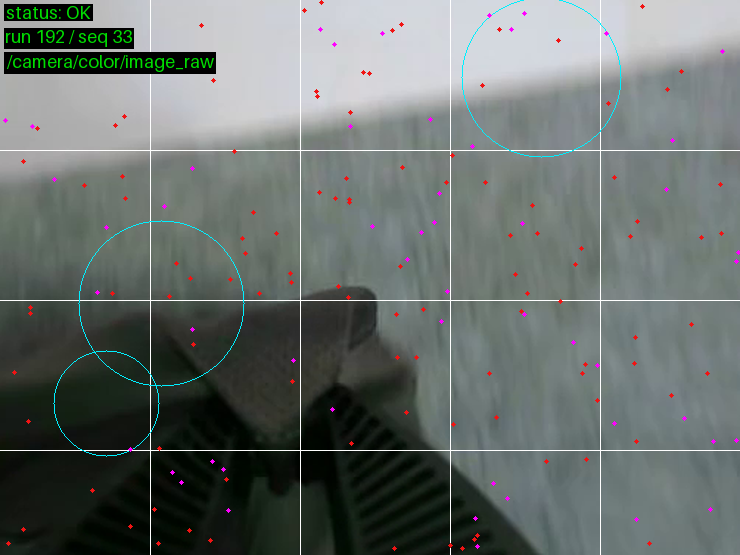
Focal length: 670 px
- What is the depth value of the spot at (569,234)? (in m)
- 0.242 metres
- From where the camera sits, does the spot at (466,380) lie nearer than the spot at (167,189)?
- Yes
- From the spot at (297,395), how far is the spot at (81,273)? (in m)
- 0.162 metres
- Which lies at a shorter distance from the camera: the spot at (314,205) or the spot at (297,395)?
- The spot at (297,395)
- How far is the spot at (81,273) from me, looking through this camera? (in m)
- 0.246 metres
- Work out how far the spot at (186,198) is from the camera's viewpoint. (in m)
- 0.259 metres
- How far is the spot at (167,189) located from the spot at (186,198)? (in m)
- 0.009 metres
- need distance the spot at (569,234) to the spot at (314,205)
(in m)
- 0.094 metres
